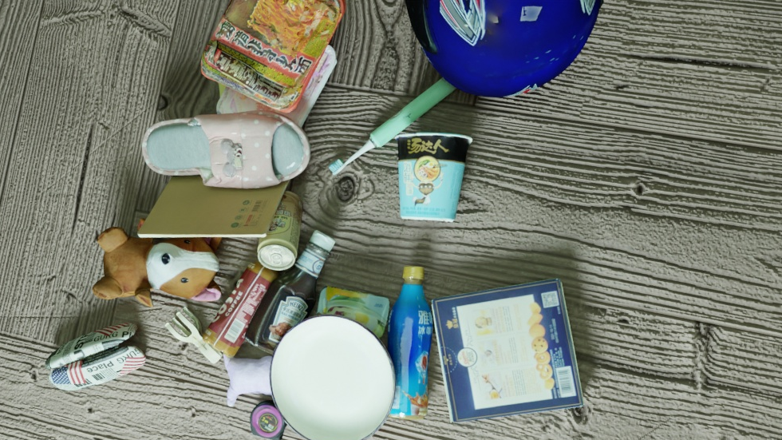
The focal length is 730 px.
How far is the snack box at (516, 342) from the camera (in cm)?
104.1
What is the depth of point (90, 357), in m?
1.141
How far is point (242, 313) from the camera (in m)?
1.088
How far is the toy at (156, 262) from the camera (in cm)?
112.9
